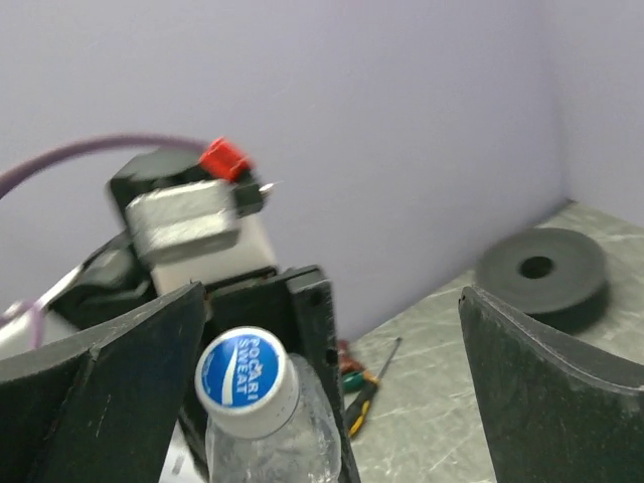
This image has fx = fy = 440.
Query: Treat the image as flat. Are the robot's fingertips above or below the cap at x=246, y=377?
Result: above
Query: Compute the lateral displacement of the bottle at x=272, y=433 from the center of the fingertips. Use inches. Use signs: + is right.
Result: -0.7
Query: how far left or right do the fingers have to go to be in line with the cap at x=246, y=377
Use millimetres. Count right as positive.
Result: -26
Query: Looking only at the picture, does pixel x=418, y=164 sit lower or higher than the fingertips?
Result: higher
